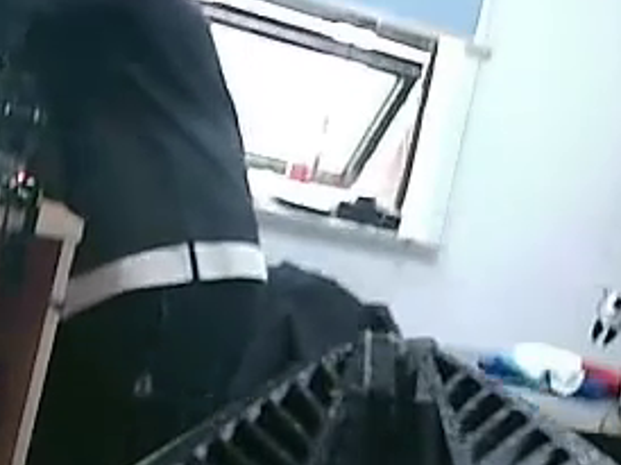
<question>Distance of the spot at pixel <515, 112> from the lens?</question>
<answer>285 centimetres</answer>
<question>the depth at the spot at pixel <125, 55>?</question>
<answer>144 centimetres</answer>
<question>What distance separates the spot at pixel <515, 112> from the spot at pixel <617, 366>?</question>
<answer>77 centimetres</answer>
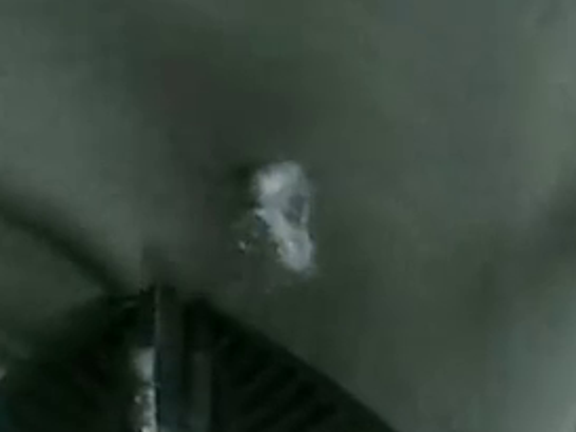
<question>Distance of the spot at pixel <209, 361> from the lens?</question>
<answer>11 centimetres</answer>
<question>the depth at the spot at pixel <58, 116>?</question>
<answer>12 centimetres</answer>
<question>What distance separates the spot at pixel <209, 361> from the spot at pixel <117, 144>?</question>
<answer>3 centimetres</answer>
